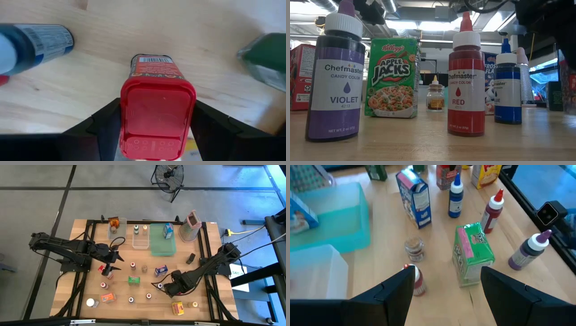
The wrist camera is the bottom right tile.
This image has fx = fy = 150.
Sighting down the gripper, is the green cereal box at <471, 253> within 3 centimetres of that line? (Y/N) N
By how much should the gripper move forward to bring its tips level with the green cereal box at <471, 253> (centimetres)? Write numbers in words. nine centimetres
